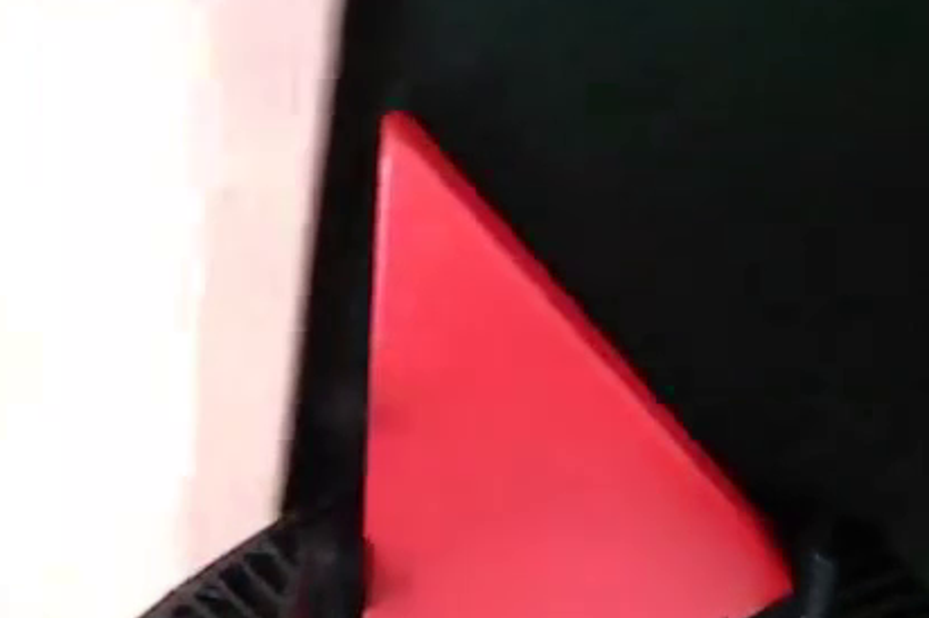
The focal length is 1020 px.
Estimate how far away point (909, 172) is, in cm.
9.6
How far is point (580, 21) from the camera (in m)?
0.090
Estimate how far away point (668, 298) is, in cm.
10.4
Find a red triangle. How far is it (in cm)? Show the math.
Pixel: (562, 544)
Endpoints: (368, 470), (729, 485)
Size in pixels = √((729 − 368)² + (485 − 470)²) = 361 px
True size ≈ 3.9 cm
Depth = focal length × true size ÷ size in pixels = 1020 × 3.9 ÷ 361 = 11.0 cm
